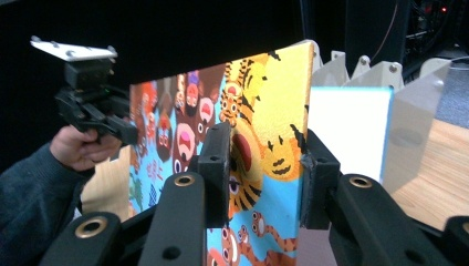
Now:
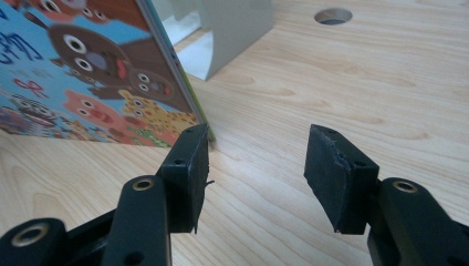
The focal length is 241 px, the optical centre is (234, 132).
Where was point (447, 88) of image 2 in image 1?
out of view
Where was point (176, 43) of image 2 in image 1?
hidden
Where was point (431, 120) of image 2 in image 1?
out of view
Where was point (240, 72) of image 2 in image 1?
hidden
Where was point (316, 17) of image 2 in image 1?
out of view
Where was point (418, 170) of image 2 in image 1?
out of view
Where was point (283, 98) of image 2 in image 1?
out of view
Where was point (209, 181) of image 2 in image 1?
out of view
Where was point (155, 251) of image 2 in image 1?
on the gripper
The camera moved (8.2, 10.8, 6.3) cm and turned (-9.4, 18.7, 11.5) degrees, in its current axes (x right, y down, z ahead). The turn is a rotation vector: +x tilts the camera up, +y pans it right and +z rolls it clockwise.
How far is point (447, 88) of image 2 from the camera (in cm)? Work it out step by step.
Match in image 1: out of view, so can't triangulate
Depth by eye ≈ 21.7 cm
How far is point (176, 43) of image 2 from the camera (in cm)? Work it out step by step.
Match in image 1: hidden, so can't triangulate
Depth by eye ≈ 36.0 cm
